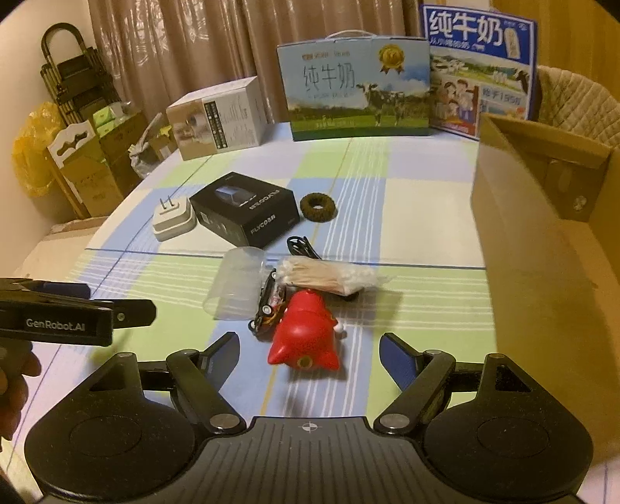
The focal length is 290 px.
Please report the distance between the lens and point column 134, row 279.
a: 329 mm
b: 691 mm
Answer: a
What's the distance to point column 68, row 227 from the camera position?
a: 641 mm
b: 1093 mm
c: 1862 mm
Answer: b
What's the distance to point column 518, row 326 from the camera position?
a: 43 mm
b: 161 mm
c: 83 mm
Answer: b
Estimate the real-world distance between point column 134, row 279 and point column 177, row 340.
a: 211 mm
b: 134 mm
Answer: b
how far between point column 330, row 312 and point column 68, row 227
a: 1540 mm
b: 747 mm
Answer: a
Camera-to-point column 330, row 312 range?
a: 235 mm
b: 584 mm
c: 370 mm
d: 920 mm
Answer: a
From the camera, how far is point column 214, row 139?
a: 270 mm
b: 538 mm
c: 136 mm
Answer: b
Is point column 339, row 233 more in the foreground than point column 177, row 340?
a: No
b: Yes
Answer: a
